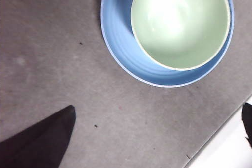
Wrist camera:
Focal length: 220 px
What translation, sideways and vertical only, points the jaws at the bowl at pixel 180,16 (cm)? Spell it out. right by three centimetres, then up by one centimetre
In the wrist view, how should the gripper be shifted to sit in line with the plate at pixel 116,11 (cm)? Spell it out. left by six centimetres, then up by two centimetres
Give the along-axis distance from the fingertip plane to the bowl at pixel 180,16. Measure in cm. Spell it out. twenty-four centimetres
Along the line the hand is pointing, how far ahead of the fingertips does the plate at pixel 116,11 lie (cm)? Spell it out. twenty-two centimetres
